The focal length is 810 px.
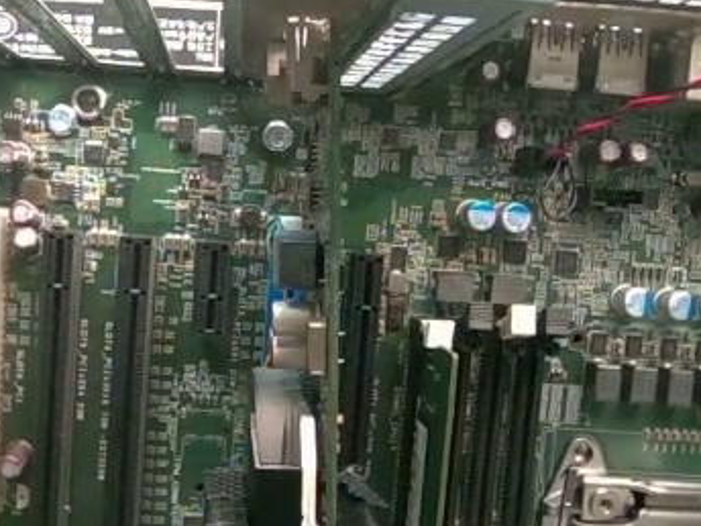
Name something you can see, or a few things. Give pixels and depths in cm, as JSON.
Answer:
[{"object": "processor socket", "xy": [669, 502], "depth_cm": 23.9}, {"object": "motherboard", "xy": [170, 361], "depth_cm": 21.8}]

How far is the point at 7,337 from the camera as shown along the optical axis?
0.21 m

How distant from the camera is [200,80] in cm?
21.4

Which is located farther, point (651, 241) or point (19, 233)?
point (651, 241)

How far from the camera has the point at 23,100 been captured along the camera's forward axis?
0.679ft

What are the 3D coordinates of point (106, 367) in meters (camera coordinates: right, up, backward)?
(-0.067, -0.029, -0.215)

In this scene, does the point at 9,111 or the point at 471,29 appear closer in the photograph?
the point at 471,29

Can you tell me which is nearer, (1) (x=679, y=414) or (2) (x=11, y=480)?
(2) (x=11, y=480)

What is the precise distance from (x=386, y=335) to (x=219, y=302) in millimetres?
48

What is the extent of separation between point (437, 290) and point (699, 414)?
0.09 meters

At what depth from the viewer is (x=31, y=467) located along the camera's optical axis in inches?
8.39

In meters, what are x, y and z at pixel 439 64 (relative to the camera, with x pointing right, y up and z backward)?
(0.018, 0.042, -0.172)

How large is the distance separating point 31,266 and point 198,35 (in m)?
0.08

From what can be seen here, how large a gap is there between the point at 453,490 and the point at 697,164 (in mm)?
114

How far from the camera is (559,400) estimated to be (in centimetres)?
23.5

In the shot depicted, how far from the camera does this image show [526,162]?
0.23 metres

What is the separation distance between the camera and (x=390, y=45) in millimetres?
154

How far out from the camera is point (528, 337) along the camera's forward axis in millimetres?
216
